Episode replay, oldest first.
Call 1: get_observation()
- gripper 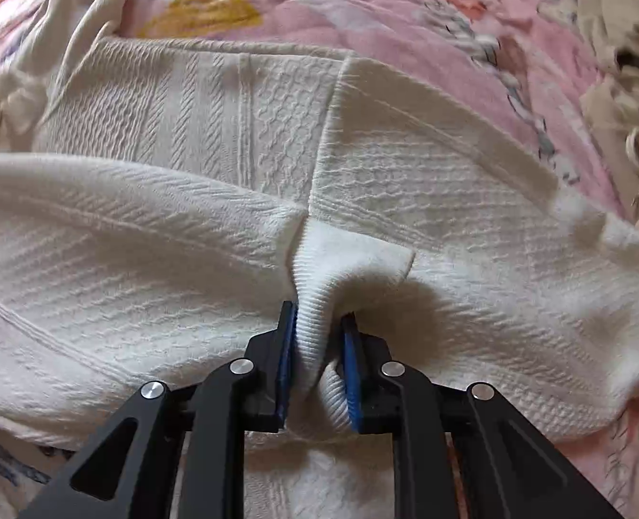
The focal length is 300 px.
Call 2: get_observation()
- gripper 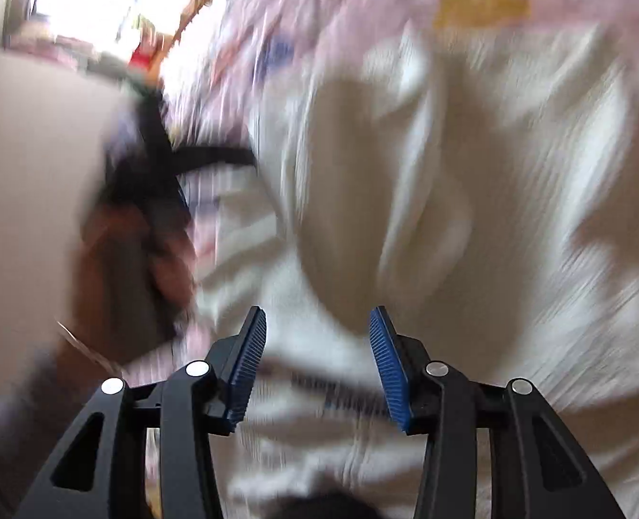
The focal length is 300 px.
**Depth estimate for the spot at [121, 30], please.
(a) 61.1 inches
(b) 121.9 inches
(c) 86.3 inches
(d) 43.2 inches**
a

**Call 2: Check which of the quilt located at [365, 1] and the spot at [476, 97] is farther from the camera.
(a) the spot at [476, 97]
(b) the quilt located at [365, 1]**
b

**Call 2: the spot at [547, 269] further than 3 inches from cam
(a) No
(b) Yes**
b

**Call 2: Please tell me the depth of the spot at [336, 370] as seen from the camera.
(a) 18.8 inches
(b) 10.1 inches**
b

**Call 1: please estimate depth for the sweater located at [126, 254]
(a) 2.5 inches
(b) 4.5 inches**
b

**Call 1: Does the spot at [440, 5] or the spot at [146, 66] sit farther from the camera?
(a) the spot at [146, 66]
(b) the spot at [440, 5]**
b

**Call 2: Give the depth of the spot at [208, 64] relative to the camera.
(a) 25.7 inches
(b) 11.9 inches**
a

